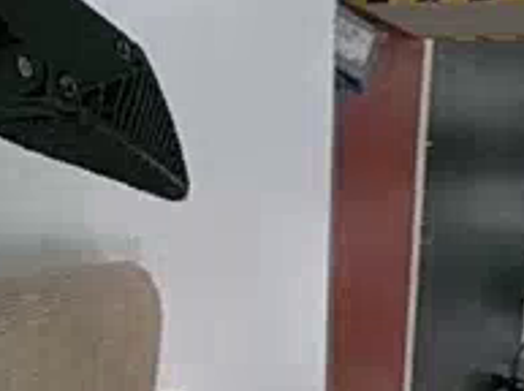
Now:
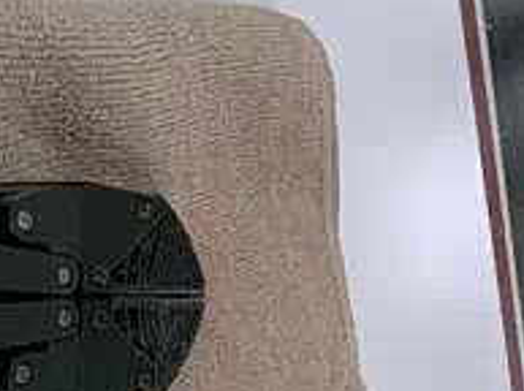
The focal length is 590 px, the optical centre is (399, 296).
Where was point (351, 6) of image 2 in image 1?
[213, 222]
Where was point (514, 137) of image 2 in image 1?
[438, 242]
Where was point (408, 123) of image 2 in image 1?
[253, 307]
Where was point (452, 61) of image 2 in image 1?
[312, 251]
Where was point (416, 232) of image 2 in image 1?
out of view
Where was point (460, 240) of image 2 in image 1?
out of view
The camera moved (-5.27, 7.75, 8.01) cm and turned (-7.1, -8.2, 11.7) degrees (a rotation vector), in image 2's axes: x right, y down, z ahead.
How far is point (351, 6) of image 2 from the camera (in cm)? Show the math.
Match in image 1: (213, 222)
Lens distortion: small
Without the rotation = (213, 222) rotated by (7.1, 8.2, -11.7) degrees = (281, 181)
Disparity in y = 181 - 6 = 175 px
Pixels from centre = 181 - 296 = -115 px
Depth = (focal length * move down - pixels from centre * move ahead) / disparity = (590 * 7.75 - (-115) * 8.01) / 175 = (4572.5 - (-921.15)) / 175 = 5493.65 / 175 = 31.4 cm
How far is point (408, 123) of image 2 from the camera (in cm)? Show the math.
Match in image 1: (253, 307)
Lens distortion: small
Without the rotation = (253, 307) rotated by (7.1, 8.2, -11.7) degrees = (337, 255)
Disparity in y = 255 - 123 = 132 px
Pixels from centre = 255 - 296 = -41 px
Depth = (focal length * move down - pixels from centre * move ahead) / disparity = (590 * 7.75 - (-41) * 8.01) / 132 = (4572.5 - (-328.41)) / 132 = 4900.91 / 132 = 37.1 cm
